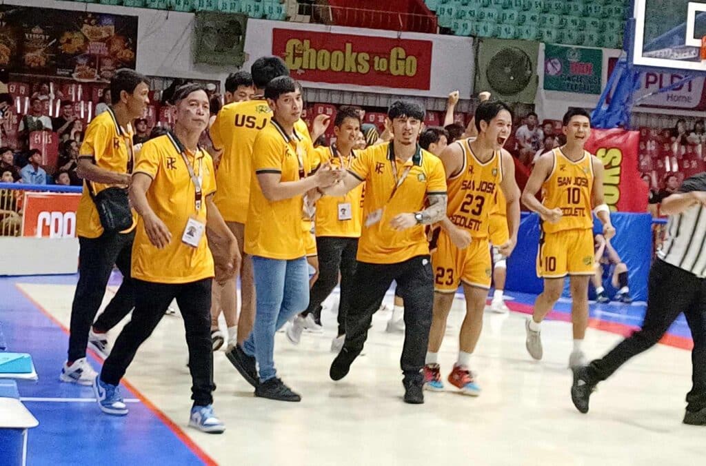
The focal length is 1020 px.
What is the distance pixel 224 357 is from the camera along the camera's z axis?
23.8ft

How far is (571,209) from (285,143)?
2.67m

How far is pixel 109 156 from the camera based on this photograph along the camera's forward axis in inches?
232

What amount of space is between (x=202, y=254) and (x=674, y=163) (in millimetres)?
17074

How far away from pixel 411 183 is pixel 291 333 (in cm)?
236

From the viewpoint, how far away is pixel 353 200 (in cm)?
800

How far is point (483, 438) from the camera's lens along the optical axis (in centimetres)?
518

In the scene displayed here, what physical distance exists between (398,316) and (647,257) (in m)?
4.95

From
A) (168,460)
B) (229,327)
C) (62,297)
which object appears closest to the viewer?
(168,460)

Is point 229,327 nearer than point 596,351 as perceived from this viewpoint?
Yes

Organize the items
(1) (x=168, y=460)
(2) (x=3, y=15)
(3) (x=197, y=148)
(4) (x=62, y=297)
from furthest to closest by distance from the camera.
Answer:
(2) (x=3, y=15), (4) (x=62, y=297), (3) (x=197, y=148), (1) (x=168, y=460)

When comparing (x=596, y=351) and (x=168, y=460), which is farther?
(x=596, y=351)

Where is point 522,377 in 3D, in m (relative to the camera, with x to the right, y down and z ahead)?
(1.18, 1.00, 7.04)

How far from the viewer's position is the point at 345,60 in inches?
728

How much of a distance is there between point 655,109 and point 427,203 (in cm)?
1584

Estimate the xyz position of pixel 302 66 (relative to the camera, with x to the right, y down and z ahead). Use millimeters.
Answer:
(-912, -2997, 18297)

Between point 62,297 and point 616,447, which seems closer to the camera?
point 616,447

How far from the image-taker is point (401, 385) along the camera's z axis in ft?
21.4

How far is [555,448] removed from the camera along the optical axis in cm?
505

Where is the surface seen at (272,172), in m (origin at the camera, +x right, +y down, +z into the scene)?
(-0.43, -0.32, 5.47)

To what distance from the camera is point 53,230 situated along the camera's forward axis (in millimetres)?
12555

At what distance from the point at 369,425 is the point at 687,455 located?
161 centimetres

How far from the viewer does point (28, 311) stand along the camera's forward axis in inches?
358
